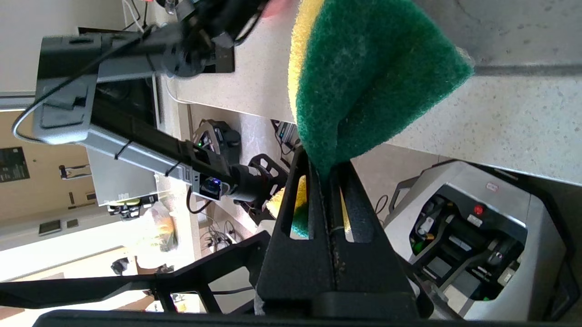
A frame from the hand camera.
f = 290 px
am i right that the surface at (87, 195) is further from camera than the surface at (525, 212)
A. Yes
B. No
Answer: A
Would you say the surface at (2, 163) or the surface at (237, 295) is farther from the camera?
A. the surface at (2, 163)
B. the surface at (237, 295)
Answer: A
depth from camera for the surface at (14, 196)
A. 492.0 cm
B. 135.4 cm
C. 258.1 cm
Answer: C
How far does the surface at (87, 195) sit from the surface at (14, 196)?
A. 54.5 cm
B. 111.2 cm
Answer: A
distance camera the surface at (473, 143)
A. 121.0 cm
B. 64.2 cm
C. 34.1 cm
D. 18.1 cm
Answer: C
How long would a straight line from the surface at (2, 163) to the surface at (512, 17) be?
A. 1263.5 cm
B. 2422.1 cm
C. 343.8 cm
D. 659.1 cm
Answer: C
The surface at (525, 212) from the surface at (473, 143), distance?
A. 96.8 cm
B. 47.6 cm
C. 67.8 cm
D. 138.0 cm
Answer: C
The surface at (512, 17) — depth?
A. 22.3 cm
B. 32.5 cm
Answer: B
